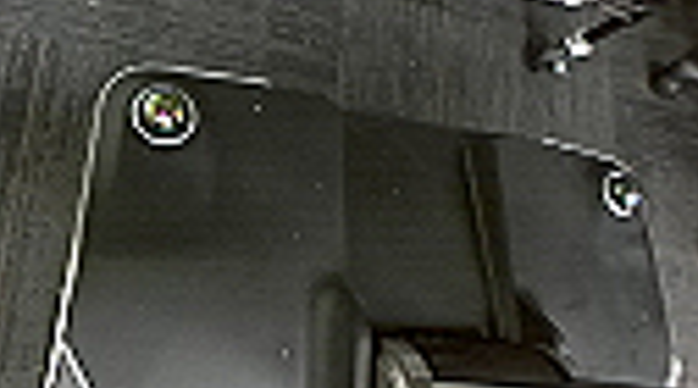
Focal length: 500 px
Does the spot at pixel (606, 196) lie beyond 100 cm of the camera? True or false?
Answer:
false
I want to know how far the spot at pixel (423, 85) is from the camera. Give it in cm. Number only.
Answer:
90.9
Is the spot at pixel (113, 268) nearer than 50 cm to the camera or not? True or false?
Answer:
true
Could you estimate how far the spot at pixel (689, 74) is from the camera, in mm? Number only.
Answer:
1099
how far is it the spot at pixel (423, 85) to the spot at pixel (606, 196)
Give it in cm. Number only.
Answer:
39.1
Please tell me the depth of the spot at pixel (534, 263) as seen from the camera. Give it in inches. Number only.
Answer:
21.8
